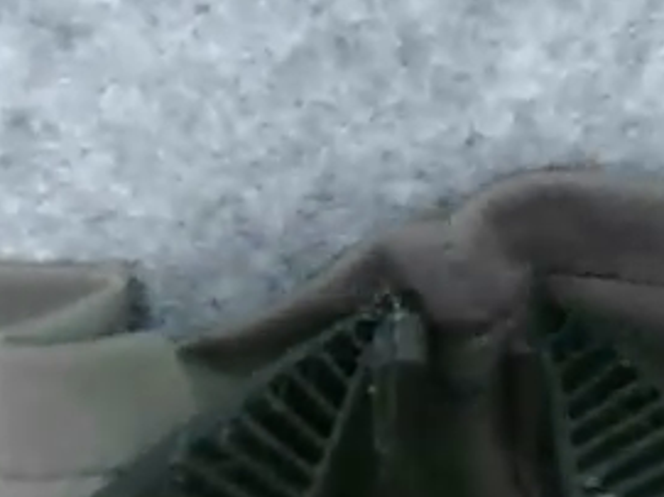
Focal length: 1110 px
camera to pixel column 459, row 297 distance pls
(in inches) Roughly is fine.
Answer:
5in
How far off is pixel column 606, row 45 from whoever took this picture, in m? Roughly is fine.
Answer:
0.11m
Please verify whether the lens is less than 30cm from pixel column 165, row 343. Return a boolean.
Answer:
true
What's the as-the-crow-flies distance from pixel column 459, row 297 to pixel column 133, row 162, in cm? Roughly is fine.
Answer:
4cm
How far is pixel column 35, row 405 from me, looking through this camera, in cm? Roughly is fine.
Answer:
13cm
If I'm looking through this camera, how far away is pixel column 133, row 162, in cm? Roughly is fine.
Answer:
12cm
